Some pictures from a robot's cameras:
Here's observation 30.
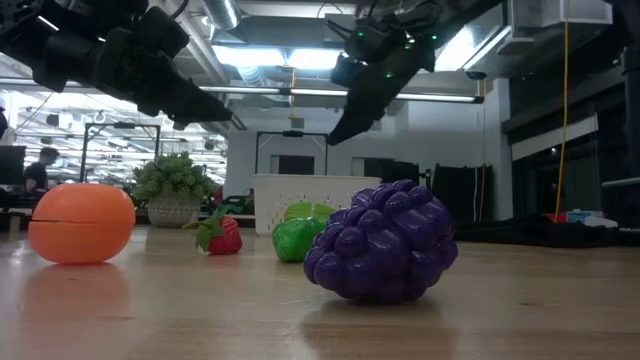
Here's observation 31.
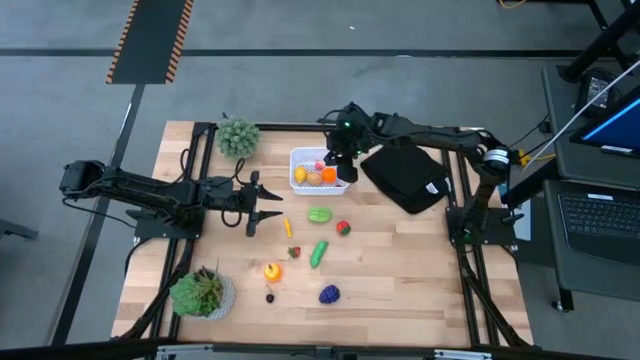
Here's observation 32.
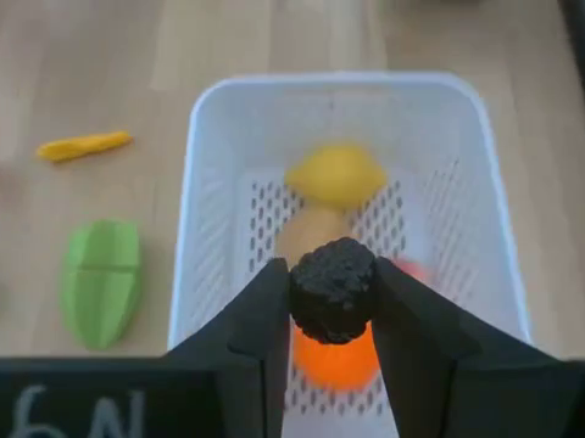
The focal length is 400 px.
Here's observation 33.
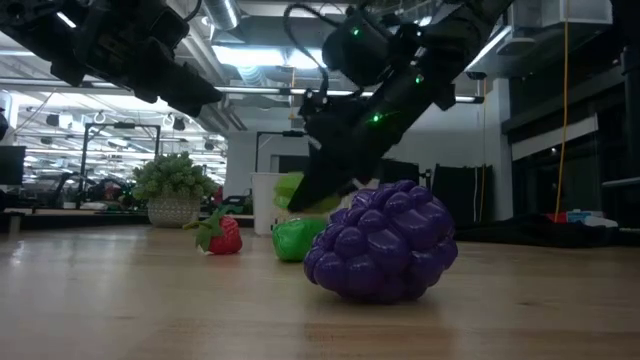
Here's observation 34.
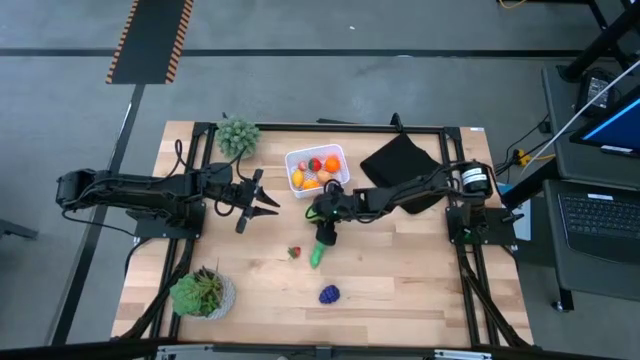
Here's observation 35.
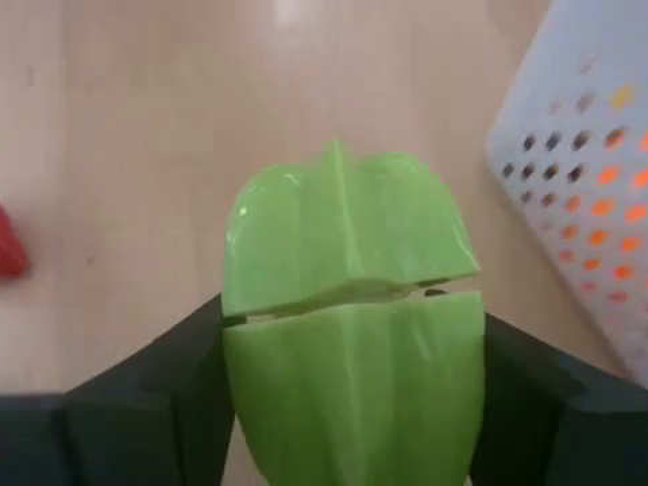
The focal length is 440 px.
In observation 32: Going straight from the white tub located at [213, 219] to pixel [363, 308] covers 145 mm.
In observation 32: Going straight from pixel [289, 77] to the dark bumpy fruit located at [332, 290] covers 151 mm.
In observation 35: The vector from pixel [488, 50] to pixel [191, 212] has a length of 142 mm.
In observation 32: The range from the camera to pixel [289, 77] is 212 mm.
